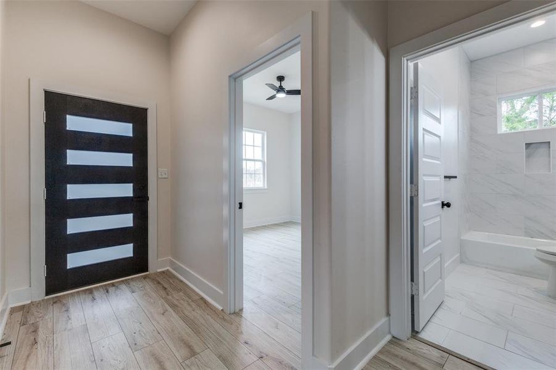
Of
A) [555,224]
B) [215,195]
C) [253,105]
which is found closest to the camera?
[215,195]

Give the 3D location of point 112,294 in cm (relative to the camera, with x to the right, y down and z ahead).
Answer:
(-168, 111, 236)

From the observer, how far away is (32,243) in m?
2.22

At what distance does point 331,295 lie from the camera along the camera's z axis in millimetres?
1295

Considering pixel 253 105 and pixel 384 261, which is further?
pixel 253 105

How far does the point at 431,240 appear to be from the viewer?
1975 mm

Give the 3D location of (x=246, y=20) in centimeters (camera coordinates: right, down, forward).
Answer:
(-25, -130, 185)

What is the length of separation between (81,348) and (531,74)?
241 inches

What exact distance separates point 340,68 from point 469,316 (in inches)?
92.4

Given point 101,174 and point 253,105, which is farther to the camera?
point 253,105

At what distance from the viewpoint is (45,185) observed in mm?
2289

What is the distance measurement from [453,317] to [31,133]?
165 inches

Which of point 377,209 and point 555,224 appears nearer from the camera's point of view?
point 377,209

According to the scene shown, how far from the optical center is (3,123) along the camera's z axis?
6.73 ft

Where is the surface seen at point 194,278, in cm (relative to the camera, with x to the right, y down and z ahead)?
(-90, 101, 251)

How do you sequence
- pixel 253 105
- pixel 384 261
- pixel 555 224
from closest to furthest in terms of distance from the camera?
1. pixel 384 261
2. pixel 555 224
3. pixel 253 105

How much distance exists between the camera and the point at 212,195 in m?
2.26

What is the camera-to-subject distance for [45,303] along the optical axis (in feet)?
7.20

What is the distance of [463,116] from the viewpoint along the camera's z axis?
3.54m

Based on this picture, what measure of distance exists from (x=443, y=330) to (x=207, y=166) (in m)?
2.46

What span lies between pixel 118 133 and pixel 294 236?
351 centimetres

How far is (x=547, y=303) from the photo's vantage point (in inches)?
88.1

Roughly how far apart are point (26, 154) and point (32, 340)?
1.62 m
